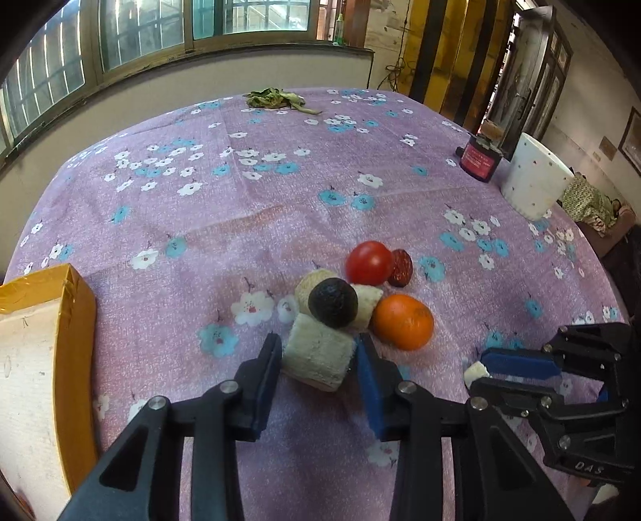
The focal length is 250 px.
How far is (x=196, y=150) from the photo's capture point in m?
0.263

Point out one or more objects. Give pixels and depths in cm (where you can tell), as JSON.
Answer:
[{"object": "wrinkled red date", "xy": [402, 267], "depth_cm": 15.9}, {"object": "yellow-edged tray", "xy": [78, 304]}, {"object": "white cup", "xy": [535, 182]}, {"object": "large pale chunk", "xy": [318, 356], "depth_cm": 10.7}, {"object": "red tomato", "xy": [369, 263], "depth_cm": 14.6}, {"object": "purple flowered cloth", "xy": [280, 192], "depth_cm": 21.4}]

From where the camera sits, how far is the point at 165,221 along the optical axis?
18.8 centimetres

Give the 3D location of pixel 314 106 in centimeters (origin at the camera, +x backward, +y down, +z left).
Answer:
(-37.8, -31.5, 0.4)

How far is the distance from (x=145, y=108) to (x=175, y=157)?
2.935 ft

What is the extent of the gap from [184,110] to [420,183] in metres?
0.467

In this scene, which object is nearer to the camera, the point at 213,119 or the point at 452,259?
the point at 452,259

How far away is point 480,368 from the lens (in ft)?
0.385

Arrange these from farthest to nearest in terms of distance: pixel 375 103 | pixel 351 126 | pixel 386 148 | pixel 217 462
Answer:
pixel 375 103, pixel 351 126, pixel 386 148, pixel 217 462

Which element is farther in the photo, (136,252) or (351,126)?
(351,126)

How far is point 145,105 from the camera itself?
0.665 meters

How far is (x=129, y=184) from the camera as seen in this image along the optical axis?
222 millimetres

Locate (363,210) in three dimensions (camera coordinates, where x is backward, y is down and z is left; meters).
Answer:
(-0.208, -0.057, -0.041)

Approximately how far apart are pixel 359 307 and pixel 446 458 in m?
0.109

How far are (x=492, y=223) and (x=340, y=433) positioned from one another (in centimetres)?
26.5

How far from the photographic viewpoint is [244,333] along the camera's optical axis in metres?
0.139

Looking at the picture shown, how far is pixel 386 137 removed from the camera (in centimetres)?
31.6

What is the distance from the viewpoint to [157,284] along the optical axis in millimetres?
152
